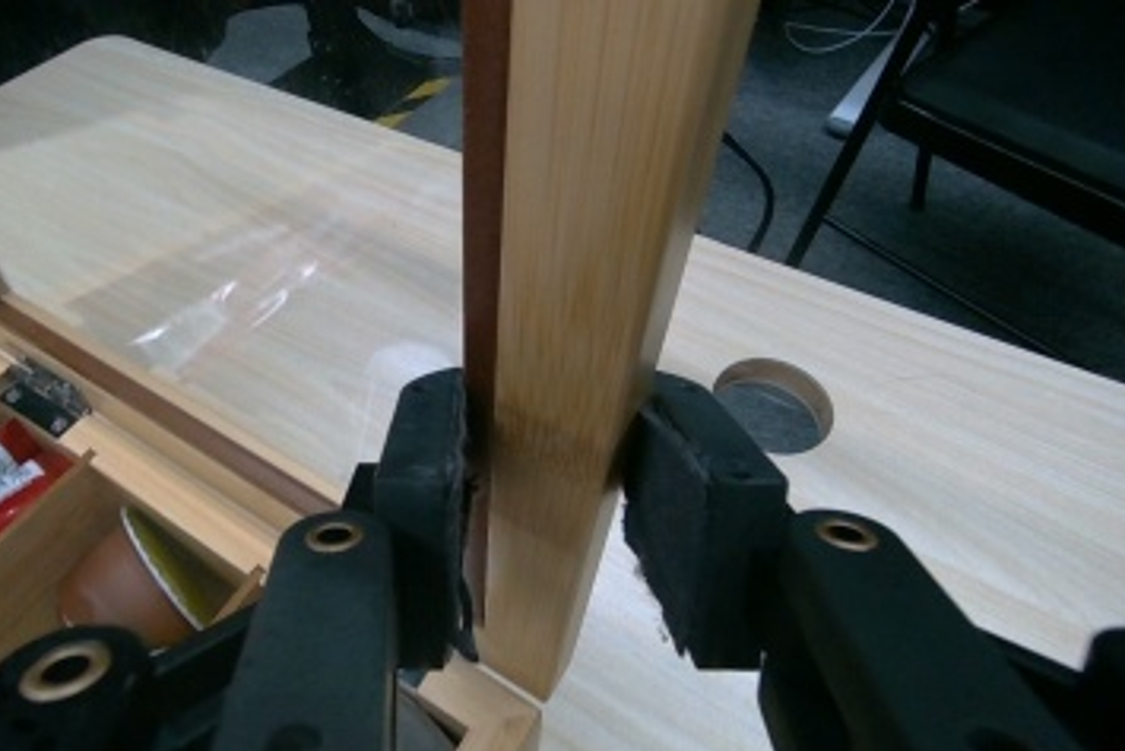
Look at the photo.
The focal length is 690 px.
- Need depth of the hinge at pixel 42,397 from the camera.
- Somewhere near 22.1 cm.
- Let's figure out how wide the hinge at pixel 42,397 is.
- Approximately 1.6 cm.
